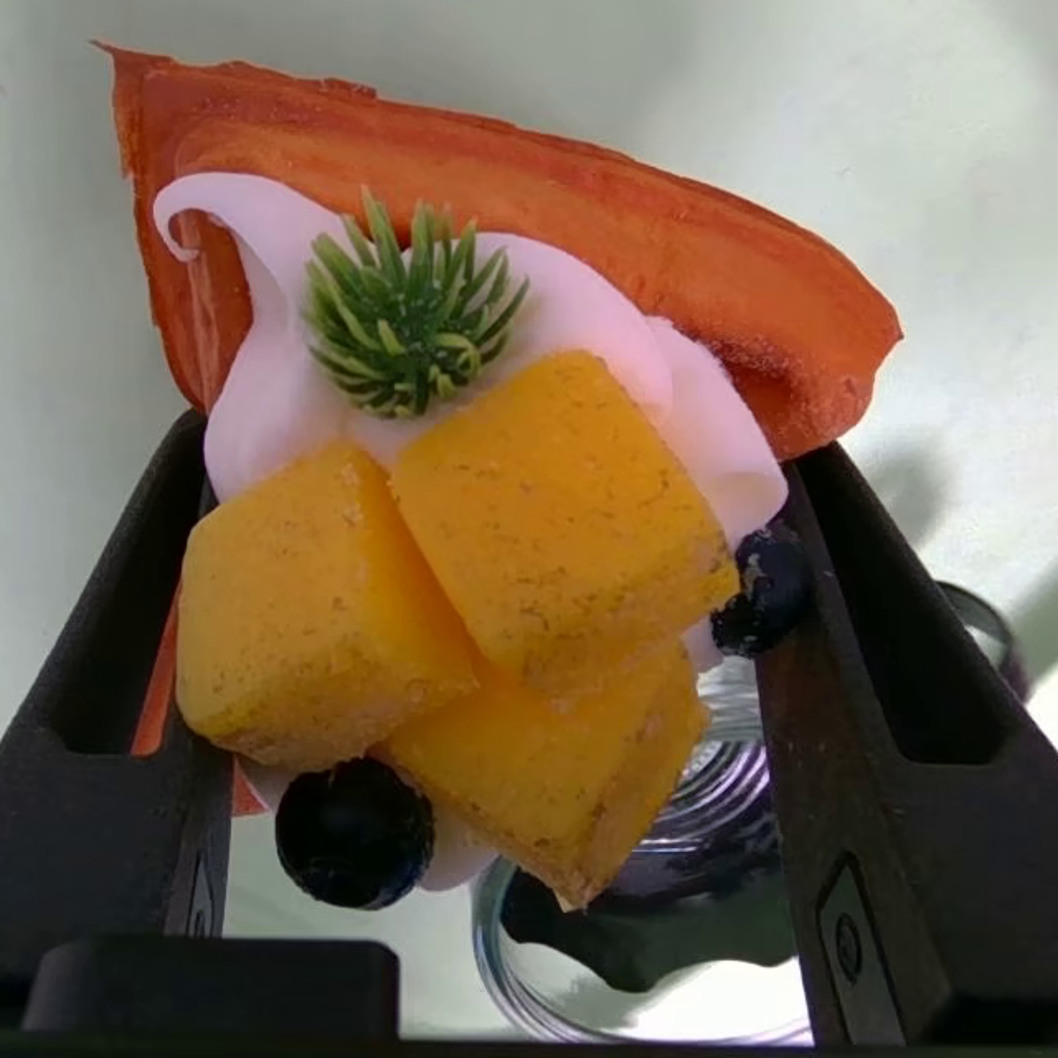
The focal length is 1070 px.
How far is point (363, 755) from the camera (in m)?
0.09
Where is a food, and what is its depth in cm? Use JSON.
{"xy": [509, 375], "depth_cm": 8.9}
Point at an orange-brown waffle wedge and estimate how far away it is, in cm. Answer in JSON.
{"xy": [715, 263], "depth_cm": 10.3}
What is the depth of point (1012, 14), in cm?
16.2
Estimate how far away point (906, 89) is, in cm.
16.5
